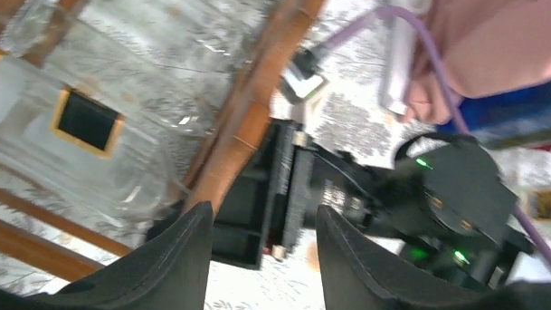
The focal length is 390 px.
Input: Assuming the black-and-gold label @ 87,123 stays put, should the pink garment @ 518,24 be carried down or up in the picture to reach it?
Output: down
Input: which direction does the black-and-gold label need to be dragged to reach the pink garment @ 518,24, right or left?
Output: right
Input: In this gripper camera view, is the black-and-gold label too wide to fit between fingers that open to 7 cm? (Y/N)
Output: N
Input: compared to the black-and-gold label, is the pink garment @ 518,24 closer to or farther from the camera?
Output: farther
